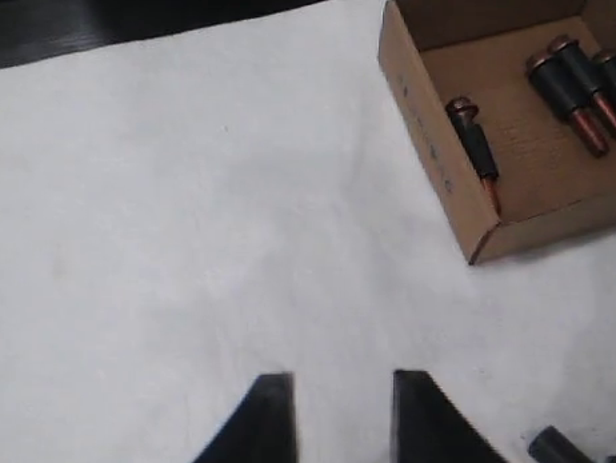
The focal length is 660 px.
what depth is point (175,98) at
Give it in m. Around 0.410 m
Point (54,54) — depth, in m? Around 0.423 m
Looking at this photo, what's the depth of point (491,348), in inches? Around 13.5 in
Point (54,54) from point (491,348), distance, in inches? Around 12.5 in
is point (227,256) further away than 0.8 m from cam No
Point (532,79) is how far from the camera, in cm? Around 41.3 cm
